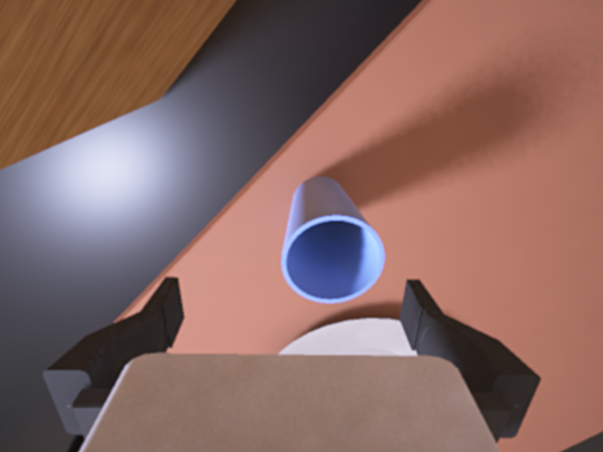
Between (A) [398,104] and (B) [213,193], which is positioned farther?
(B) [213,193]

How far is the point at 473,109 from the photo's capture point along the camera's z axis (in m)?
0.30

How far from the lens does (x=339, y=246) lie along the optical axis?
302 mm

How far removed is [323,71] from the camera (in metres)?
1.08

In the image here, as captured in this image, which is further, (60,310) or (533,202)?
(60,310)

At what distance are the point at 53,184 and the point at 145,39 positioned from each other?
2.851 feet

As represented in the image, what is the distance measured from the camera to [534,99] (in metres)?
0.30

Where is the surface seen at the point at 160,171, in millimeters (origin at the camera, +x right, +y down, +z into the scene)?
(-485, -186, 1201)

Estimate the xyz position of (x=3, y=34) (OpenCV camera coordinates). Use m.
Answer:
(-0.248, -0.159, 0.288)

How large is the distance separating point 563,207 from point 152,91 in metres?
0.92

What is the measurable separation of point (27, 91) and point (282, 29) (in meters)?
0.81

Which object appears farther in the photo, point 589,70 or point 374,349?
point 374,349

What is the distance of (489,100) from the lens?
0.986ft

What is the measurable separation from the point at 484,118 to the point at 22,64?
1.431 feet

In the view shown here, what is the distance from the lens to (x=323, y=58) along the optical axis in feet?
3.51

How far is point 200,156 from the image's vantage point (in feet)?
3.88

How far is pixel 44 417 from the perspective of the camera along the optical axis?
68.58 inches
